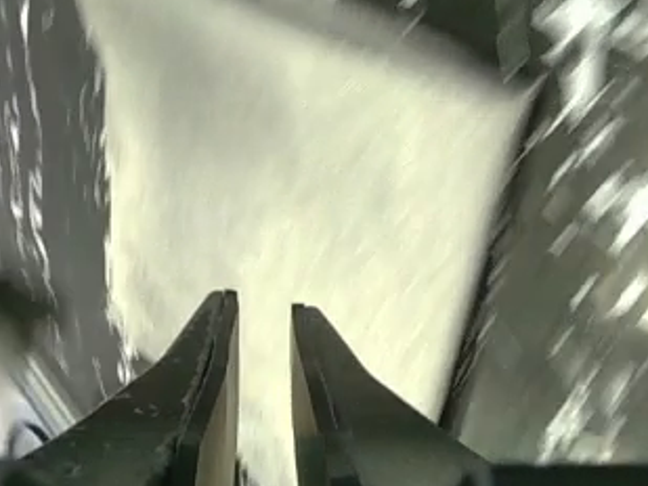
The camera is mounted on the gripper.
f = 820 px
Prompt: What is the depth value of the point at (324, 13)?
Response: 29.4 cm

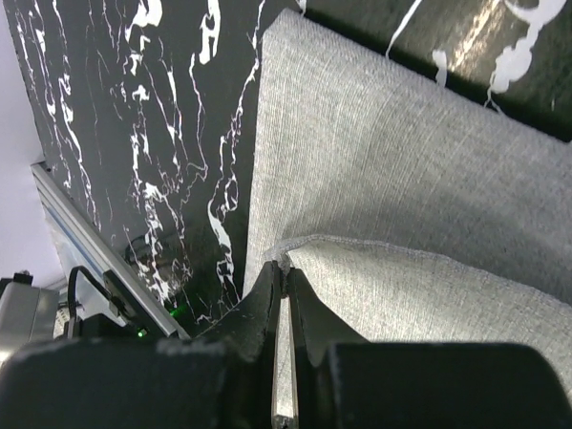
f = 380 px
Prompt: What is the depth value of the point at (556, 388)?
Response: 3.1 cm

